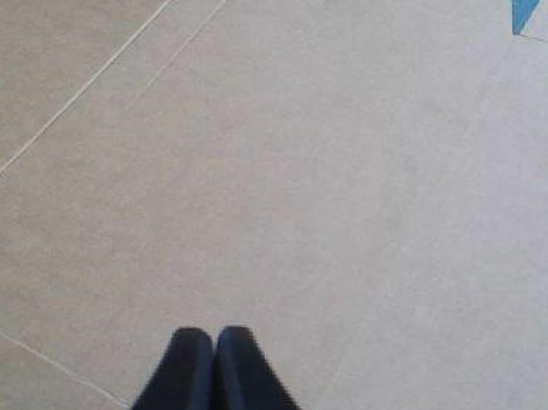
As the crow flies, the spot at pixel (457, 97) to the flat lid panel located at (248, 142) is 11.0 cm.
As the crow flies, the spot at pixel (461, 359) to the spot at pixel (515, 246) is 6.2 cm.
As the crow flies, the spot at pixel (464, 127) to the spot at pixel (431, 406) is 14.6 cm.
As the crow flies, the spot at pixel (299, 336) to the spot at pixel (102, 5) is 24.0 cm.
